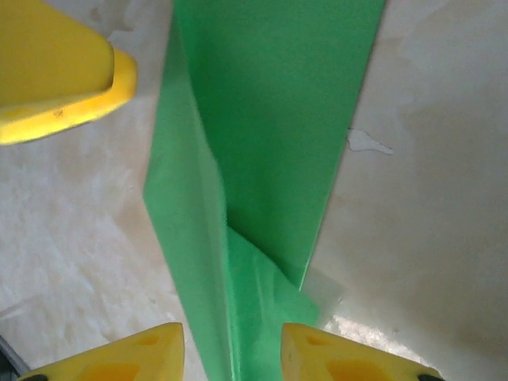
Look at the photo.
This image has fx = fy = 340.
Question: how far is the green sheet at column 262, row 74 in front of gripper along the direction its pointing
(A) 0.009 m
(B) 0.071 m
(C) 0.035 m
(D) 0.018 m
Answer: (B)

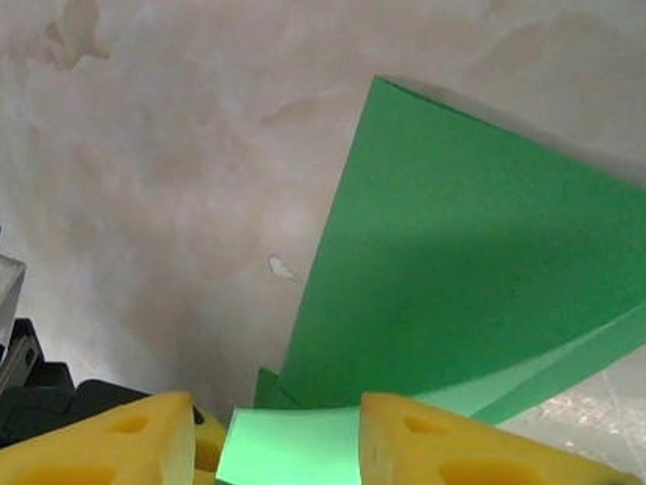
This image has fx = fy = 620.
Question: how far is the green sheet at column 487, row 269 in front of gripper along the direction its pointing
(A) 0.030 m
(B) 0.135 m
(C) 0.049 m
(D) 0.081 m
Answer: (C)

